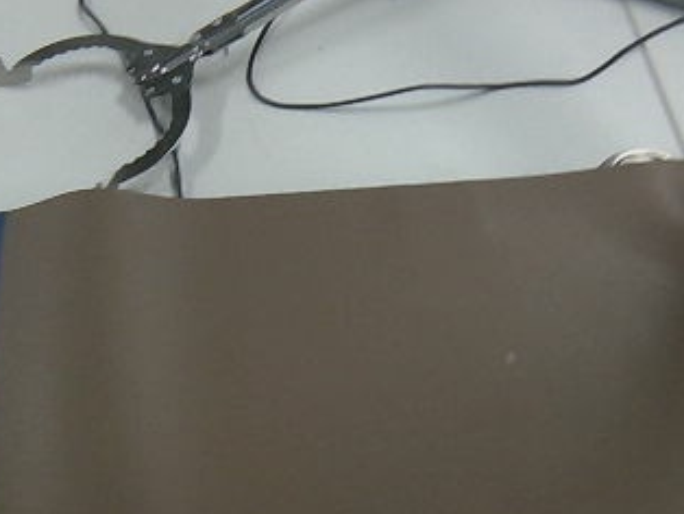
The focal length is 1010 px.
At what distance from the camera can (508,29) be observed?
2.496ft

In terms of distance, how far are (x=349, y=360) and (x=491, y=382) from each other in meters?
0.06

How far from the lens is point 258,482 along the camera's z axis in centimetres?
41.1

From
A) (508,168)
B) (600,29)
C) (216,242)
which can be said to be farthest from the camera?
(600,29)

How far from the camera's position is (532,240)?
1.615 feet

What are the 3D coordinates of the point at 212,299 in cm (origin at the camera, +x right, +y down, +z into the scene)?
(-6.0, 2.0, 47.1)

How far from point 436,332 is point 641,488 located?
0.367ft

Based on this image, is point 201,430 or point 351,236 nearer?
point 201,430

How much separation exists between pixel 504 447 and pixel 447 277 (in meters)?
0.09

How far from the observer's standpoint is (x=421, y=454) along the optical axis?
419 millimetres

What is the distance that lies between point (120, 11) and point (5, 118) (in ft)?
0.43

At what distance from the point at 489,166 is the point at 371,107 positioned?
3.73 inches

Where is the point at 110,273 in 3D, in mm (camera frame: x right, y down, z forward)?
(-110, 8, 478)

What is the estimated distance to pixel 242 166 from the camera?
0.67m

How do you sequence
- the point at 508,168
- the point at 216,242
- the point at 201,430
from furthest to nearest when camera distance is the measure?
the point at 508,168
the point at 216,242
the point at 201,430

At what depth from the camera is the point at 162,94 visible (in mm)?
704

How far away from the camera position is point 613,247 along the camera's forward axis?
0.49 m

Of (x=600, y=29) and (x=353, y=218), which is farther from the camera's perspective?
(x=600, y=29)

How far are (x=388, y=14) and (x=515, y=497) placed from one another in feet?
1.51

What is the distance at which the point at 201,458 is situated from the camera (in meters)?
0.42

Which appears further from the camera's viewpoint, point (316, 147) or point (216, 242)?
point (316, 147)

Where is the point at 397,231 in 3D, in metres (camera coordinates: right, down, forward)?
(0.027, -0.012, 0.496)

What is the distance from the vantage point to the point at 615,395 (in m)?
0.44
